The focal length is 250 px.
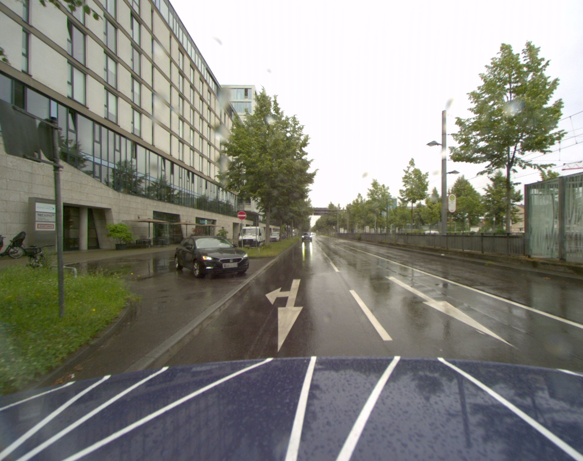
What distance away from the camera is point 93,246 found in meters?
23.0

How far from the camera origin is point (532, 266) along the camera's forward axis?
767 cm

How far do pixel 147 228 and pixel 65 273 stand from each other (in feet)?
68.9

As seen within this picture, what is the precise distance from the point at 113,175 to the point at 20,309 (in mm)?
21434

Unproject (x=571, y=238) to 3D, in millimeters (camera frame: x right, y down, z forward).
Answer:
(8413, 252, 6645)

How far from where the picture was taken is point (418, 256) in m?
14.6

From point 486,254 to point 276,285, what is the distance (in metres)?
9.44

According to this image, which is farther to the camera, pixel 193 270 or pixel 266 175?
pixel 266 175

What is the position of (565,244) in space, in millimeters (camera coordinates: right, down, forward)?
(8334, 415, 6742)

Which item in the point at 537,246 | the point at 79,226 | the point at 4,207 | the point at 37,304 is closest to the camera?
the point at 37,304

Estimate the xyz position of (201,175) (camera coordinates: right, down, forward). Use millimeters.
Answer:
(-13350, -8264, 38900)

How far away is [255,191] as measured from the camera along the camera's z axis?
2015 cm

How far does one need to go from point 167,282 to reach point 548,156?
13.9 meters

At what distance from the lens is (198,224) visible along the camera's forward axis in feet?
108

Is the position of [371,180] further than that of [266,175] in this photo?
Yes

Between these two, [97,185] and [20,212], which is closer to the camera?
[20,212]

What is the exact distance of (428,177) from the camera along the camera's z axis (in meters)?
18.1

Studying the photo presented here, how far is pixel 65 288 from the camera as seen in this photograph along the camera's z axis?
595 centimetres

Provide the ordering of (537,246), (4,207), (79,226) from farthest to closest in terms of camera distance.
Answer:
(79,226) → (4,207) → (537,246)

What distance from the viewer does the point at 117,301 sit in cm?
572

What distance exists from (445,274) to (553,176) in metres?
14.5

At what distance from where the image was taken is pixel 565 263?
680 centimetres

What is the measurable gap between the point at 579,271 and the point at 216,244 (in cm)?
1193
